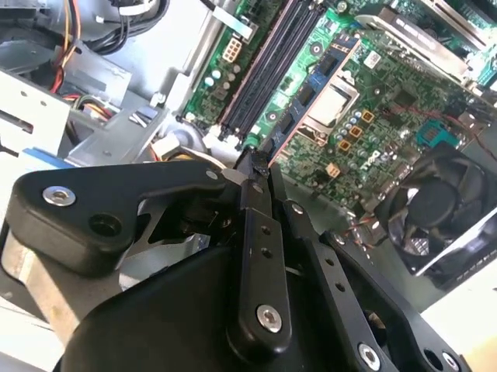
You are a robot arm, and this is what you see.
Input: What's the black fan's width, in centimetres?
Output: 9.1 centimeters
Input: Guess how far the black fan is from the lens. (in centimetres)
Output: 24.0 centimeters
